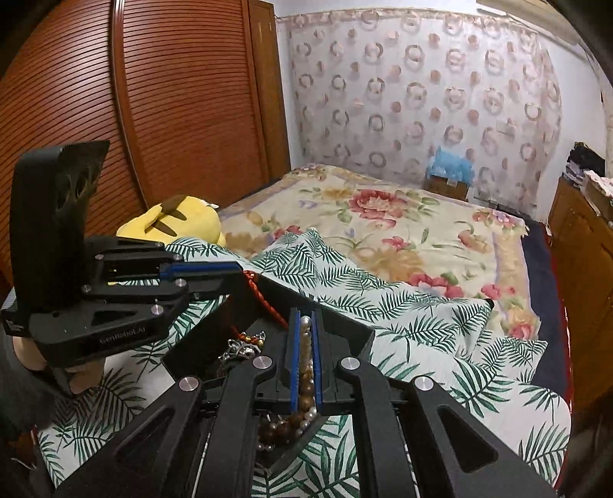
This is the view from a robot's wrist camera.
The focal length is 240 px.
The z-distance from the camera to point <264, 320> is 0.248 meters.
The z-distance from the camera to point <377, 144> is 1.745 meters.
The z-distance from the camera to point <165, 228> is 0.623 meters.
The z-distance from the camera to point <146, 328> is 0.094 meters.
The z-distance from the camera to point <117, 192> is 0.662 meters.
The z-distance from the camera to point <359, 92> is 1.536 meters.
